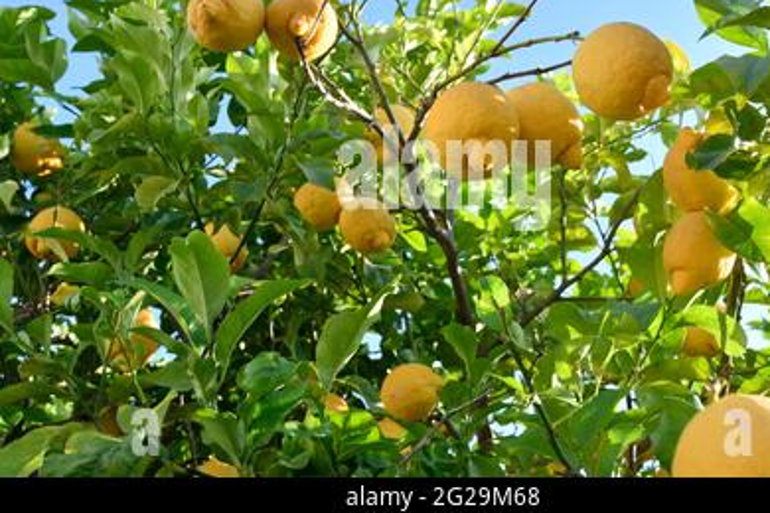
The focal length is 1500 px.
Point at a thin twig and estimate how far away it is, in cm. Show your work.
Location: (589, 265)
Edges: (526, 324), (640, 188)
Apparent size = √((640 - 526)² + (324 - 188)²) = 177 px
Real size ≈ 15.4 cm
Depth = focal length · real size / apparent size = 1500 · 15.4 / 177 = 130.5 cm
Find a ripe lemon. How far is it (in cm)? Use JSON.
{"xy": [755, 442], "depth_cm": 70.6}
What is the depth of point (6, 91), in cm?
166.9
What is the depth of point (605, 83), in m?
0.990
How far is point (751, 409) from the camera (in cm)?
72.0
